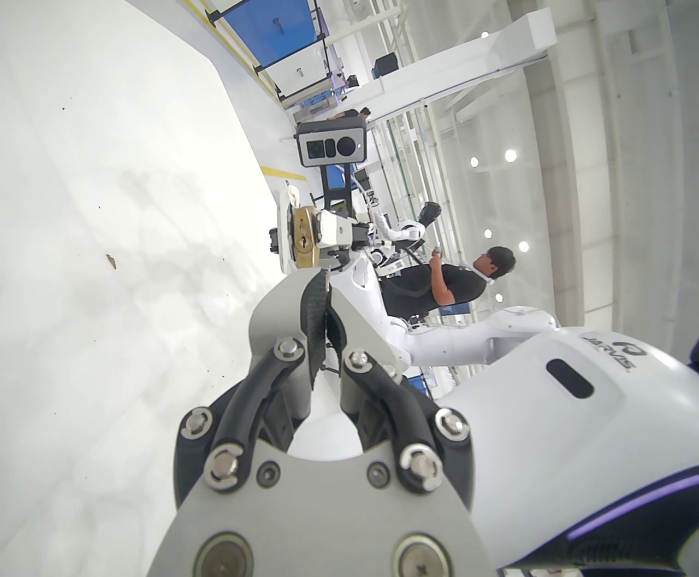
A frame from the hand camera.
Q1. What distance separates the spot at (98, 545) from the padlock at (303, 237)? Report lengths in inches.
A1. I'd say 9.5 in.

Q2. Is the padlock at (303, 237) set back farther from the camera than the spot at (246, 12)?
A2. No

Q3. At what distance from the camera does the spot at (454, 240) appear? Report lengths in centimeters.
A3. The spot at (454, 240) sits about 549.9 cm away.

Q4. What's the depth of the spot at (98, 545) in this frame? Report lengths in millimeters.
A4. The spot at (98, 545) sits about 147 mm away.

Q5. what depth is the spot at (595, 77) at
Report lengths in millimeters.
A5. Estimated at 2500 mm.

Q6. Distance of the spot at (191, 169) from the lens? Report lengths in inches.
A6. Close to 15.7 in.

